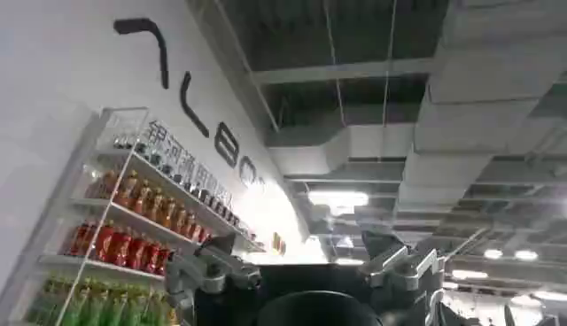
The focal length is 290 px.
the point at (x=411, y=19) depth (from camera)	5.3 ft
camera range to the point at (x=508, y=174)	7.5 ft
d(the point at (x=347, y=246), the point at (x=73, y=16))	9.4 ft
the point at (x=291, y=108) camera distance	7.6 ft
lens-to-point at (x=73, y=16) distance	2.4 ft
